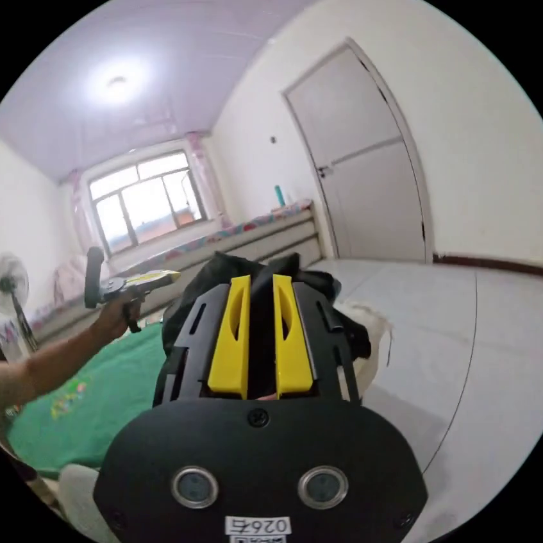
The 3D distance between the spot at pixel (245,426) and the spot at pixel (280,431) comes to 10 millimetres.
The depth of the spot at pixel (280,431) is 39 millimetres.
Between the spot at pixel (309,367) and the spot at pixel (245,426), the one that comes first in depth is the spot at pixel (245,426).
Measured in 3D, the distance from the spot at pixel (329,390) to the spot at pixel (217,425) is 40 millimetres.
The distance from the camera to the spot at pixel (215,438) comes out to 35 millimetres.
